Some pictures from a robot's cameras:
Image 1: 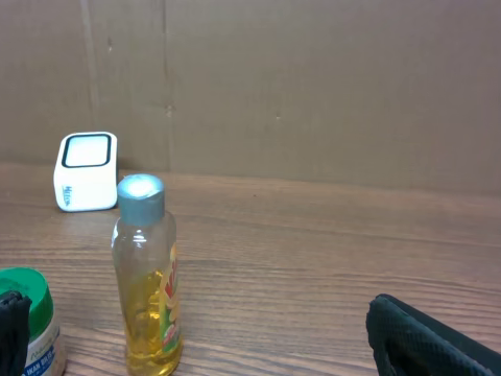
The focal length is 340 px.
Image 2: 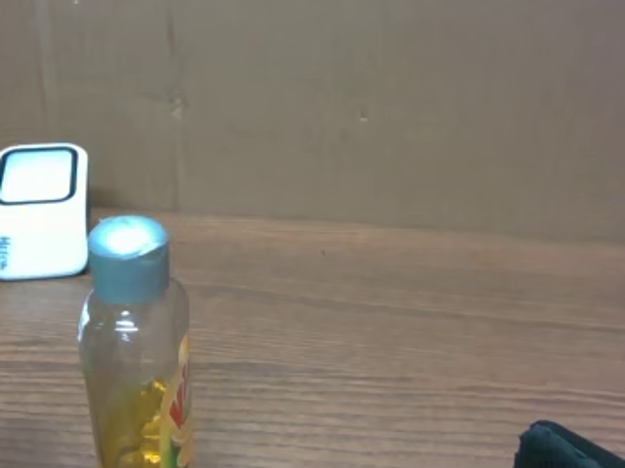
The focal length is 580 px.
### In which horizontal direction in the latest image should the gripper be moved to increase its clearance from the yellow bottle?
Right.

